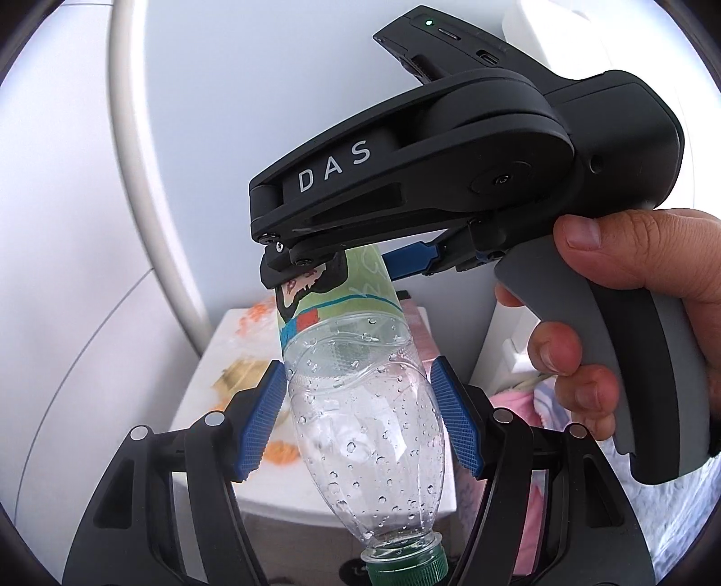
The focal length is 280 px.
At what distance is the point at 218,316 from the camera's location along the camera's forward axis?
557 mm

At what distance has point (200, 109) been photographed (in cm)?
31.5

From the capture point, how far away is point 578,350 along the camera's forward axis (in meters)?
0.081

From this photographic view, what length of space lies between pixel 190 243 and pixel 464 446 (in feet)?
1.775

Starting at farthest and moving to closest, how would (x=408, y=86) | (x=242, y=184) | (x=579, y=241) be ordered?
(x=242, y=184), (x=408, y=86), (x=579, y=241)

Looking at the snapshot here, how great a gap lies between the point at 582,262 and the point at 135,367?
54.6 cm

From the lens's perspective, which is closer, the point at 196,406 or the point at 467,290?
the point at 196,406

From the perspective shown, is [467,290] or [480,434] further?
[467,290]

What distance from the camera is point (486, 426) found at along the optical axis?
0.248ft

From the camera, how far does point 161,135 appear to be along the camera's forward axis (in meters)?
0.332

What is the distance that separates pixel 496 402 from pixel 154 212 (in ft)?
2.135

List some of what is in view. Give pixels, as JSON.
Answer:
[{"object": "clear plastic bottle", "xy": [365, 419]}, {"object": "gold wrapper", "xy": [237, 379]}]

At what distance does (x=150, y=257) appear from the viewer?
0.420 m

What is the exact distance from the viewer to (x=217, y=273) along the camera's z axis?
0.494 m

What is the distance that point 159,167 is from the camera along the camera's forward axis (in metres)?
0.366

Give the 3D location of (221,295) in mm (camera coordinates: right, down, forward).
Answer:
(-281, 0, 525)

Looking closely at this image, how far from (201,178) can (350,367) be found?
44.2 cm

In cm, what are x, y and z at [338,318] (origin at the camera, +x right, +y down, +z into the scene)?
(-0.8, 0.9, 11.1)
